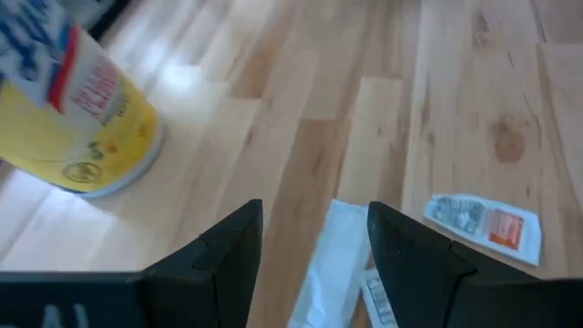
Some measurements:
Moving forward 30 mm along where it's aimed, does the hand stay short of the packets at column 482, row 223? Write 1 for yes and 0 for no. 1
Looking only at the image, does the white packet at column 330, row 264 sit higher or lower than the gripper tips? lower
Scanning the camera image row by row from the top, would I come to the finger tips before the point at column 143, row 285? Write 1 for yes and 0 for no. 1
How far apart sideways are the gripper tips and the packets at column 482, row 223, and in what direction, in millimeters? right: 105 mm
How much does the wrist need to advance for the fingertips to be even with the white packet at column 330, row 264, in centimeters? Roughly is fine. about 6 cm
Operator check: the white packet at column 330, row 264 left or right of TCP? right
